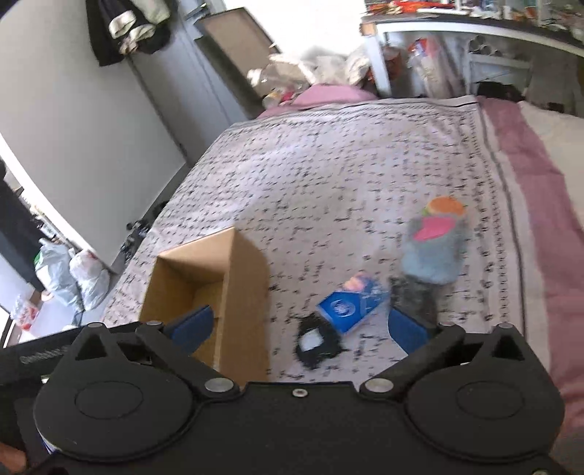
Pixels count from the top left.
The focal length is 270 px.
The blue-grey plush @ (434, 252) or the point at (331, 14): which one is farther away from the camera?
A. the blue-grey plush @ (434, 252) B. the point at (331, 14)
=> B.
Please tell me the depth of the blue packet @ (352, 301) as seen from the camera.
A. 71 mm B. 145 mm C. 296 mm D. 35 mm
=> C.
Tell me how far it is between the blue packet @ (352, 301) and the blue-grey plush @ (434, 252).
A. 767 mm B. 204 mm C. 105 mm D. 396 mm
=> C.
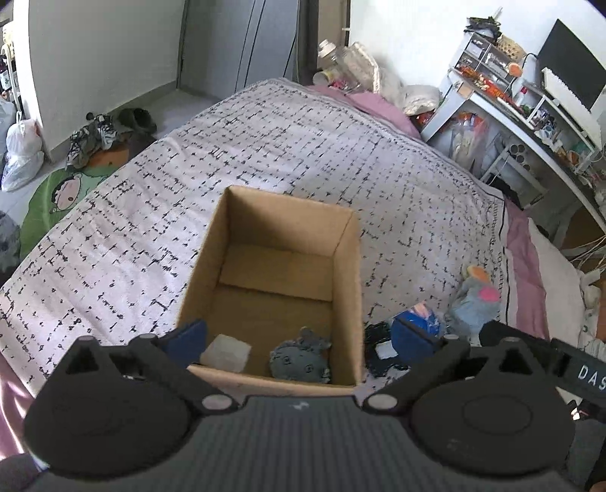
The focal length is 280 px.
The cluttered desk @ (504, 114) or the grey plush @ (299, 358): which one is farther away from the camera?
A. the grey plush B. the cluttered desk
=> B.
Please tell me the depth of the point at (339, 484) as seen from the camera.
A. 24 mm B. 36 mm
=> B.
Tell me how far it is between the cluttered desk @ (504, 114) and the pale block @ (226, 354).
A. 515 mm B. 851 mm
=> B.
